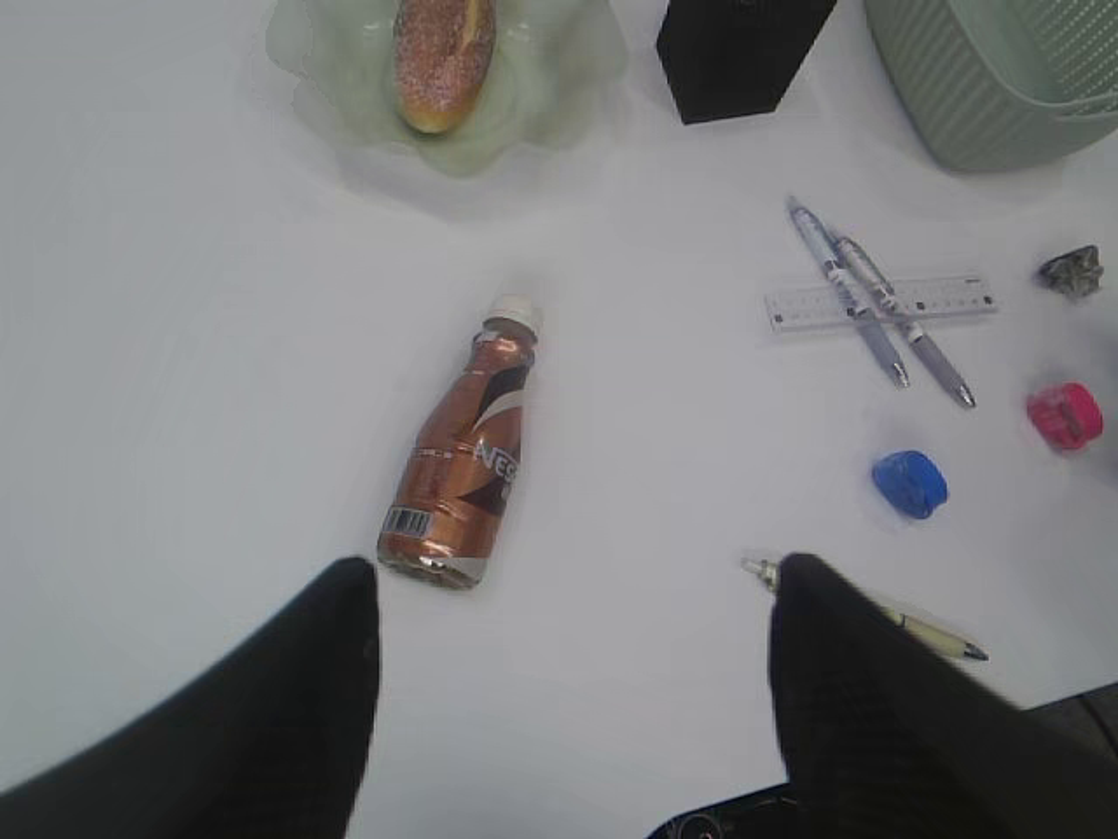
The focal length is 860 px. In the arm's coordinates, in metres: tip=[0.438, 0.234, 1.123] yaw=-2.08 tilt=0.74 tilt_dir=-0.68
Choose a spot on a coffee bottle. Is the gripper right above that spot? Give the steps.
Coffee bottle: pixel (467, 467)
Going straight down, the gripper lands at: (461, 688)
Offset right in the image ≈ -0.006 m
Offset up in the image ≈ 0.104 m
Image right, in the arm's axes = (cos(yaw), sin(yaw)) = (cos(-2.08), sin(-2.08)) = (-0.487, -0.873)
Image up, in the arm's axes = (-sin(yaw), cos(yaw)) = (0.873, -0.487)
Move = offset right × image right + offset up × image up = -0.006 × (-0.487, -0.873) + 0.104 × (0.873, -0.487) = (0.094, -0.045) m
Target = tip + move = (0.438, 0.234) + (0.094, -0.045) = (0.532, 0.189) m
Length of the move = √(0.094² + (-0.045)²) = 0.104 m
Lined up (within 0.02 m)? 0.104 ≥ 0.02, so no
